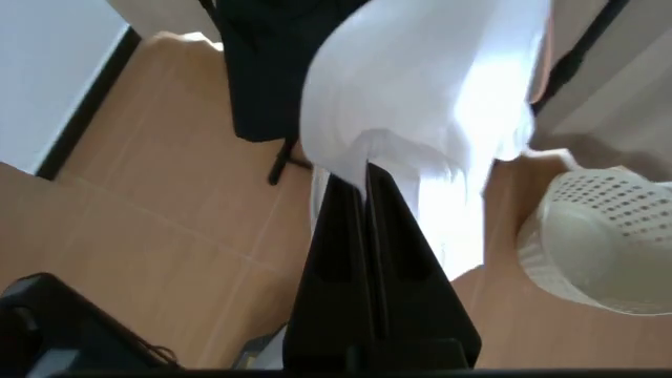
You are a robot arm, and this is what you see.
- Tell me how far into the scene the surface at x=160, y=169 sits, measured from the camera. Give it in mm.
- 1531 millimeters
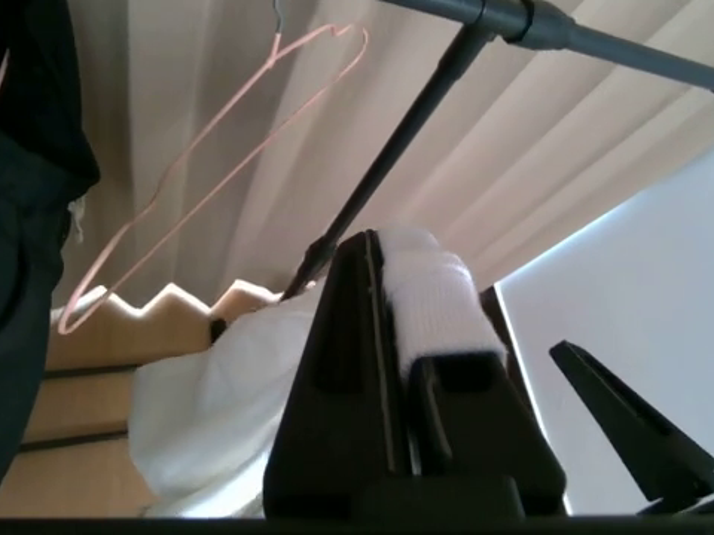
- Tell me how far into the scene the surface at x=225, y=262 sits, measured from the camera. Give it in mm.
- 1242 millimeters
